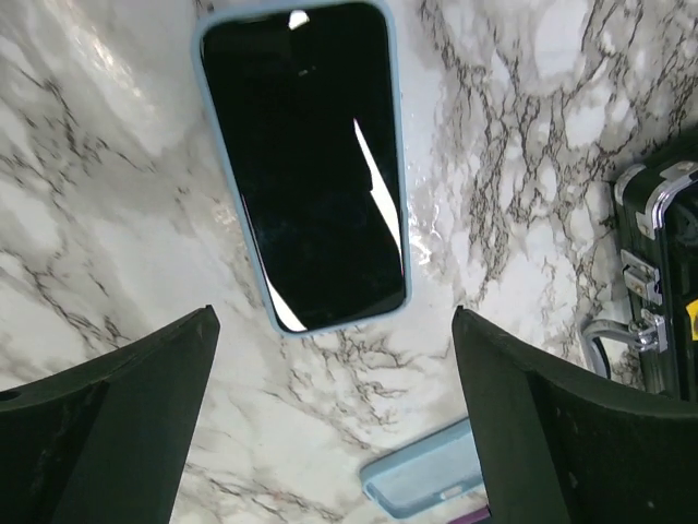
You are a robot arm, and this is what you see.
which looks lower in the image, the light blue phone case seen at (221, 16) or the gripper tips the gripper tips
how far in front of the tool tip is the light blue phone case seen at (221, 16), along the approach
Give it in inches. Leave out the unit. 3.0
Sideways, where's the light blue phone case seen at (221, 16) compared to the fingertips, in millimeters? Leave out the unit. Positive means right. -38
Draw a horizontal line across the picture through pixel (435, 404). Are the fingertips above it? yes
